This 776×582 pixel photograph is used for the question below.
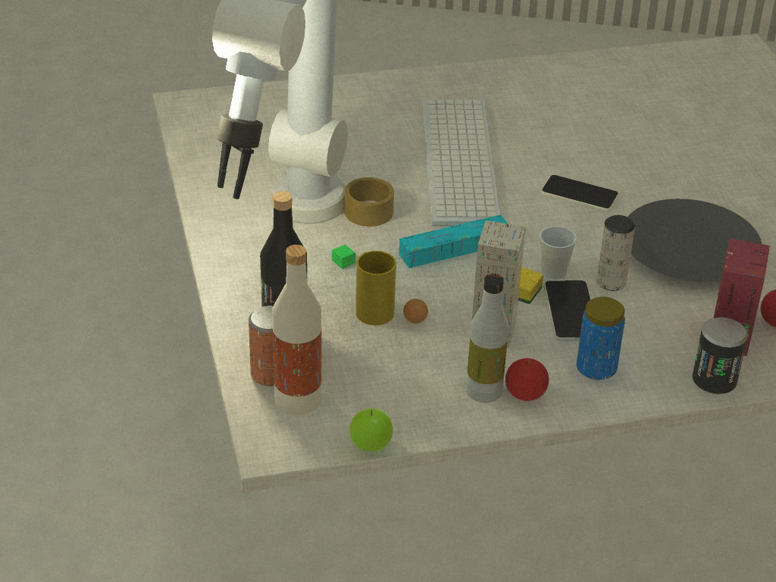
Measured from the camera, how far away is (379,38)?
5250 mm

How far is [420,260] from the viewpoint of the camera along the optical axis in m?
2.762

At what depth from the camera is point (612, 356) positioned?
250.6 centimetres

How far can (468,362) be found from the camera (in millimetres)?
2466

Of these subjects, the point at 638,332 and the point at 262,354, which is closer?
the point at 262,354

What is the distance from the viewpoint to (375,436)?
235.2cm

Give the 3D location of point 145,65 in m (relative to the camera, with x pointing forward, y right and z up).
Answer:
(5.064, -0.804, 0.746)

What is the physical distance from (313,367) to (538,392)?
14.44 inches

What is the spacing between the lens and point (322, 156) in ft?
9.098

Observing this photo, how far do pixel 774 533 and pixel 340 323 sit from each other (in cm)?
138.8

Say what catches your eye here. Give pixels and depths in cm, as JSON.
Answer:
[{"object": "mug", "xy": [375, 287], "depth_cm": 258.3}, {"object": "can", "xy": [719, 355], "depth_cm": 246.4}]

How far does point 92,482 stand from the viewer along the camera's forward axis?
11.703 feet

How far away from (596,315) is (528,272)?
272mm

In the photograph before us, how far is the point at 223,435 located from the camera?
12.145 ft

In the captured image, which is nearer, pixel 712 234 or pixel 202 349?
pixel 712 234

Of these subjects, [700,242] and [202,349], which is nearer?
[700,242]

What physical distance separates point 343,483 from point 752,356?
1.271 metres

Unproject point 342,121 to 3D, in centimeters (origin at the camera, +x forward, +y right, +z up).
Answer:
(280.4, -8.4, 31.0)
